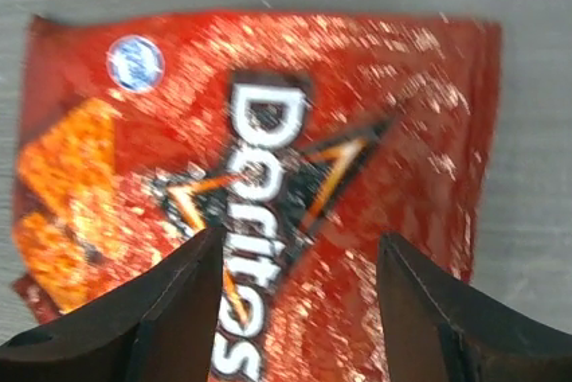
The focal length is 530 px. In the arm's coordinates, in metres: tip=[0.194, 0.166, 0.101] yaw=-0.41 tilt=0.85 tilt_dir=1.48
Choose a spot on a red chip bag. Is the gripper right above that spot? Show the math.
Red chip bag: pixel (317, 133)
Going straight down, the gripper lands at: (351, 213)
Error right in the picture ≈ -0.014 m
Error up in the picture ≈ 0.031 m
Picture right, in the arm's axes = (cos(yaw), sin(yaw)) = (cos(-0.41), sin(-0.41)) = (0.917, -0.399)
Picture up, in the arm's axes = (-sin(yaw), cos(yaw)) = (0.399, 0.917)
Move = error right · picture right + error up · picture up = -0.014 · (0.917, -0.399) + 0.031 · (0.399, 0.917) = (0.000, 0.034) m
New position = tip + move = (0.194, 0.166) + (0.000, 0.034) = (0.194, 0.200) m
Distance to move = √(0.000² + 0.034²) = 0.034 m
Lined up (within 0.02 m)? 0.034 ≥ 0.02, so no
